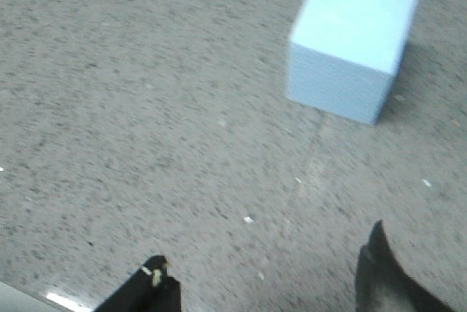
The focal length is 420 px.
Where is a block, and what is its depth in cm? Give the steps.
Location: (349, 35)
Opposite edges: (293, 27), (400, 59)
Size in pixels = sqrt((400 - 293)**2 + (59 - 27)**2) = 112 px
Real size ~ 6.0 cm
Distance from the camera = focal length * real size / size in pixels = 420 * 6.0 / 112 = 22.5 cm
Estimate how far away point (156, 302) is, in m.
0.097
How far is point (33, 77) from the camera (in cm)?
29.9
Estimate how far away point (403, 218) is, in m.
0.251
